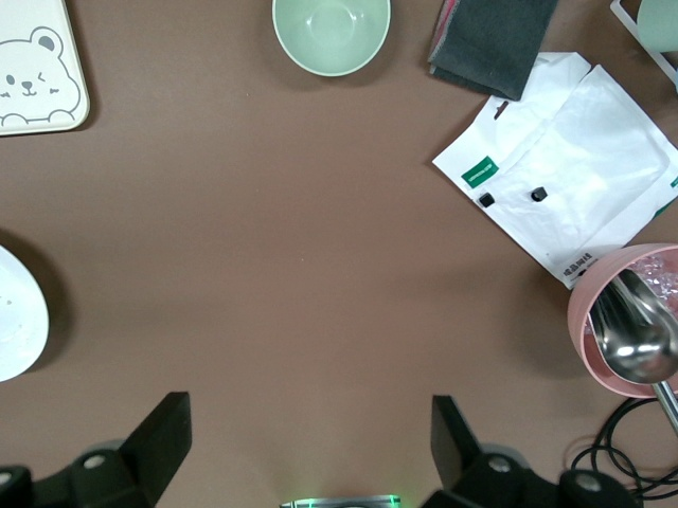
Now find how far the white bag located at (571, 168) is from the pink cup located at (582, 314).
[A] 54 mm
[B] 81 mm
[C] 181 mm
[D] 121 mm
[C]
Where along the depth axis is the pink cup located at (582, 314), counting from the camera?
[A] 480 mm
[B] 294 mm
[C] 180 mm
[A]
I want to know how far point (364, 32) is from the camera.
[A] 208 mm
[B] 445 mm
[B]
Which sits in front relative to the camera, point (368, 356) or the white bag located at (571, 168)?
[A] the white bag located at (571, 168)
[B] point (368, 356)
[A]
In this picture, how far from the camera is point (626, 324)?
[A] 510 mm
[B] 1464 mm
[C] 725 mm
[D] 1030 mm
[A]
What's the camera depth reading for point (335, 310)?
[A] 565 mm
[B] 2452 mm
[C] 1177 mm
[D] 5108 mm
[A]
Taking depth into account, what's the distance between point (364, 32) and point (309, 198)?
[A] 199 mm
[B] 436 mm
[A]
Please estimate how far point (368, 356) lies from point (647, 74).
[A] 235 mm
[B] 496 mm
[B]
